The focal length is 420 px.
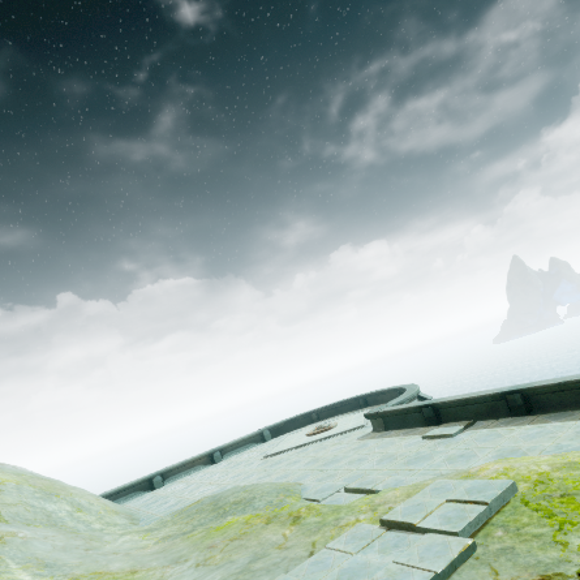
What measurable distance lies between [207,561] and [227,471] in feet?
47.2

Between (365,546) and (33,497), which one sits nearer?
(365,546)

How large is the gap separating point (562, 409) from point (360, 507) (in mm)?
7674

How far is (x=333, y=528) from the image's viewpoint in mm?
7779

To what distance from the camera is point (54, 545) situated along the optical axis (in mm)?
10403

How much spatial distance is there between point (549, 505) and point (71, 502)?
17.2 meters

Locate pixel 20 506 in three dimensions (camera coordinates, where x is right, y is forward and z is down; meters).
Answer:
(-9.34, 15.18, 7.63)

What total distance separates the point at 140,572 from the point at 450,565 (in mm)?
6487

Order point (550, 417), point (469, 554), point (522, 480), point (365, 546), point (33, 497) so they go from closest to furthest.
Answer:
1. point (469, 554)
2. point (365, 546)
3. point (522, 480)
4. point (550, 417)
5. point (33, 497)

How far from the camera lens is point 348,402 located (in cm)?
2924

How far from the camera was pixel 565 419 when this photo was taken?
1124 cm

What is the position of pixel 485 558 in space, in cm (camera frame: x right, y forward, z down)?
(245, 508, 336)

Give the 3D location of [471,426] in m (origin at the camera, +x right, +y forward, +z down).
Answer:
(6.22, 13.90, 4.73)

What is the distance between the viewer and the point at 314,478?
1430 cm

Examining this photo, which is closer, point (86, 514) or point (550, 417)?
point (550, 417)

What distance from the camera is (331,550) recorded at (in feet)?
21.6

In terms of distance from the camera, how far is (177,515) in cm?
1430

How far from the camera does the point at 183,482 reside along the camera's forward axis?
23299 millimetres

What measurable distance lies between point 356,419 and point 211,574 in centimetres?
1738

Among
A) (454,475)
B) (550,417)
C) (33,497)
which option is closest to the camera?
(454,475)

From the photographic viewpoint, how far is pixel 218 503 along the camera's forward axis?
43.3 ft

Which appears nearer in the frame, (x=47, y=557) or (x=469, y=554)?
(x=469, y=554)

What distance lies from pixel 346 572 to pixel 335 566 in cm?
37
